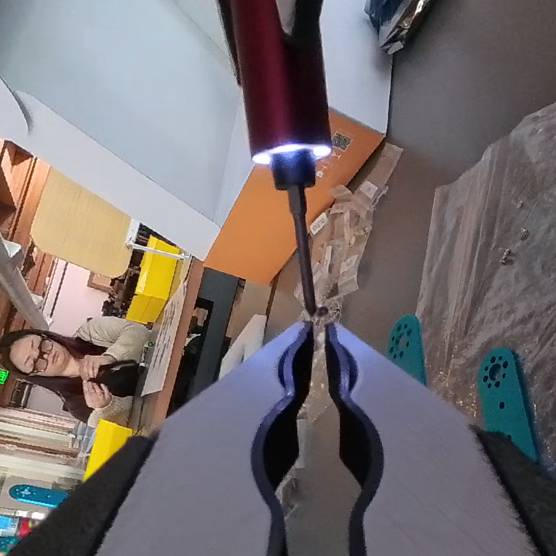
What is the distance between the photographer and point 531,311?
0.795 feet

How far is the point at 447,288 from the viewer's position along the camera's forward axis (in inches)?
12.46

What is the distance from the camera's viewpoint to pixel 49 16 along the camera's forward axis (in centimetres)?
64.6

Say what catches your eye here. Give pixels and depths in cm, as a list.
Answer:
- screwdriver [269, 13]: 13.3 cm
- open white box [114, 48]: 69.7 cm

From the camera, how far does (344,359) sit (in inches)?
4.64

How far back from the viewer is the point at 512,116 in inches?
12.51
